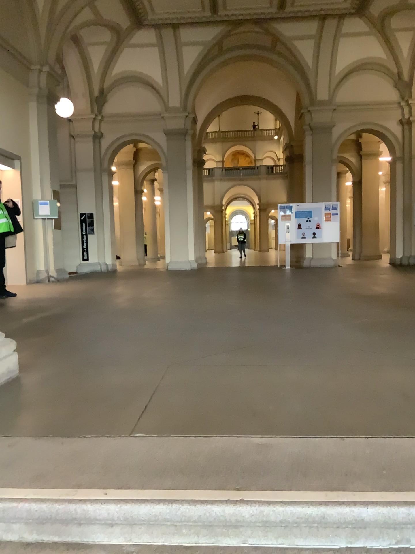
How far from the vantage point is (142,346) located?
3254 millimetres

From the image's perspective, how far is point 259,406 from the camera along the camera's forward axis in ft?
6.59

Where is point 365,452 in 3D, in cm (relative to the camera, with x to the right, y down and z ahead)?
(53, 61, 155)

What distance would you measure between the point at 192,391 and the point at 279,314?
2304 mm

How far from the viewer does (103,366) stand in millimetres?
2746

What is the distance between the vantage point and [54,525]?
1.36 metres

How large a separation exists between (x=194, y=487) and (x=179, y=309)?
3478 millimetres

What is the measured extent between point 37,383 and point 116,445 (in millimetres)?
969

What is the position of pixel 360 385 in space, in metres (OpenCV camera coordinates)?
(0.76, 0.56, 2.26)

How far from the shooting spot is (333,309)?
456 cm

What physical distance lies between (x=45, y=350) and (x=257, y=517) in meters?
2.24

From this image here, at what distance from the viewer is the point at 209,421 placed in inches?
72.6

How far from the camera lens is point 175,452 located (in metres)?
1.58

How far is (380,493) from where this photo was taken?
1312mm

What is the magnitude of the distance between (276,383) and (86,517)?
124 cm

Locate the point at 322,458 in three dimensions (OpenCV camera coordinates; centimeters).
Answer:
(38, 62, 152)

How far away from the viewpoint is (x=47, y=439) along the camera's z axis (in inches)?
67.1
